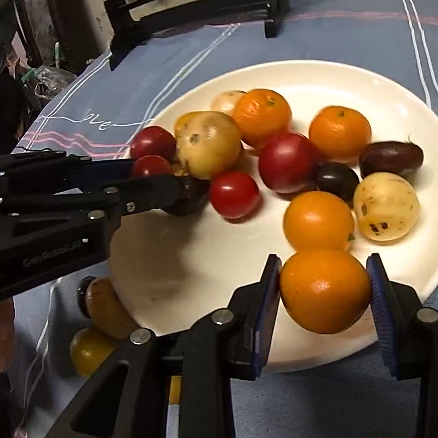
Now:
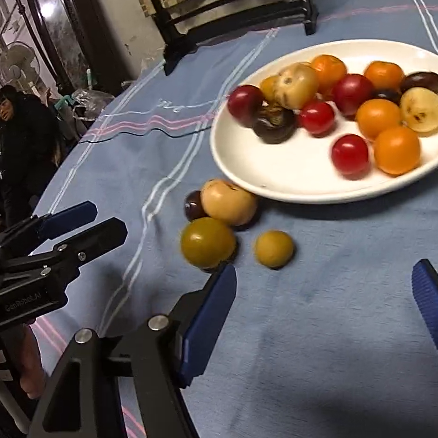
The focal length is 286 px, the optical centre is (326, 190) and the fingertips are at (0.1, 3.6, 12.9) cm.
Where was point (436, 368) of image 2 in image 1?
out of view
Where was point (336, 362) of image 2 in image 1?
out of view
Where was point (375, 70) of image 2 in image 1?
[327, 125]
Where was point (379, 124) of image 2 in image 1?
[312, 237]
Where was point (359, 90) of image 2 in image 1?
[296, 162]
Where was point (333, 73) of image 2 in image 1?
[268, 122]
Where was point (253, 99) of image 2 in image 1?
[158, 148]
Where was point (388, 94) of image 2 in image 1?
[339, 175]
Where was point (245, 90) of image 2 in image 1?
[151, 136]
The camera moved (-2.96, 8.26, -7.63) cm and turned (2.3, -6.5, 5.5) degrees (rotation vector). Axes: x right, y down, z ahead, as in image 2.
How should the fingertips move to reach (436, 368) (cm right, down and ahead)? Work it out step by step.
Match in image 1: out of view, so can't triangulate
Estimated depth ≈ 13.0 cm
Right of the camera ≈ 6.2 cm
Down from the camera ≈ 10.1 cm
Offset = (right, down, depth) - fingertips = (6.2, 10.1, 13.0) - (0.1, 3.6, 12.9) = (6.1, 6.5, 0.1) cm
Would the fingertips close on that exact spot? no
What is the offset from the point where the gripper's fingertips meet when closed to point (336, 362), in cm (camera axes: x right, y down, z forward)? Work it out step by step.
Match in image 1: out of view, so can't triangulate
Estimated depth ≈ 14.5 cm
Right of the camera ≈ 0.6 cm
Down from the camera ≈ 10.1 cm
Offset = (right, down, depth) - fingertips = (0.6, 10.1, 14.5) - (0.1, 3.6, 12.9) = (0.5, 6.5, 1.6) cm
Would the fingertips close on that exact spot? no
